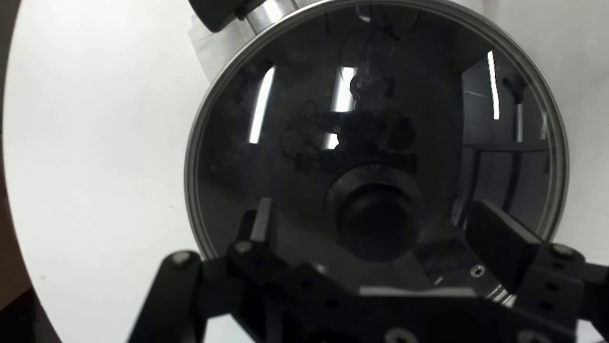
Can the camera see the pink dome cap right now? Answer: no
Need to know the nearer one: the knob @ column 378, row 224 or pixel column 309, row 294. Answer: pixel column 309, row 294
